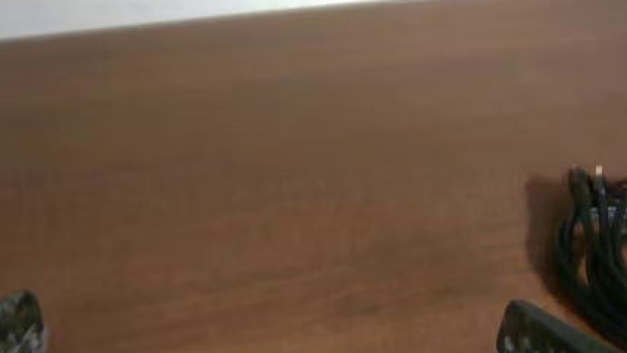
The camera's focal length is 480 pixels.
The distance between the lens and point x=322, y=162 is 40.4 cm.
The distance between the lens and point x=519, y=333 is 9.5 cm.
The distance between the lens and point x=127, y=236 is 34.2 cm.
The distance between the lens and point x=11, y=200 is 36.3 cm.
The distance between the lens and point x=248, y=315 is 29.9 cm.
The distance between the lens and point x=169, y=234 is 34.4 cm.
